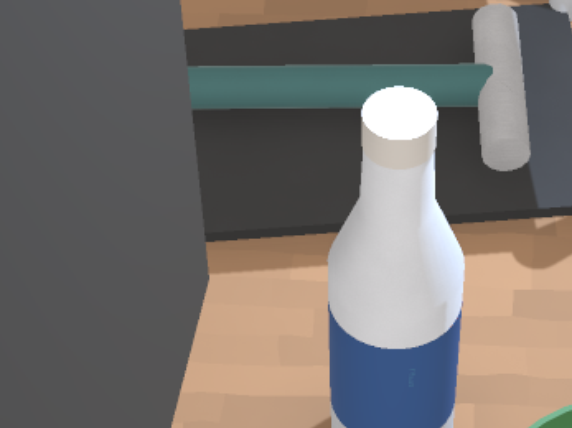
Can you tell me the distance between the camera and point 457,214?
0.951 meters

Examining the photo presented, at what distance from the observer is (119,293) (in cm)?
64.7

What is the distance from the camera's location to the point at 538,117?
3.274ft

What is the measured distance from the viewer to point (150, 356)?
2.346 feet

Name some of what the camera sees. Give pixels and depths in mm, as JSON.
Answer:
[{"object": "bottle", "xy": [394, 303], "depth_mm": 737}, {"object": "hammer", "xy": [358, 81], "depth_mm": 989}]

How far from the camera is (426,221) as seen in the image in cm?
72.2

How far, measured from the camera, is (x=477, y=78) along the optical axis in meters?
0.986

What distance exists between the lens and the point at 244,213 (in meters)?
0.956
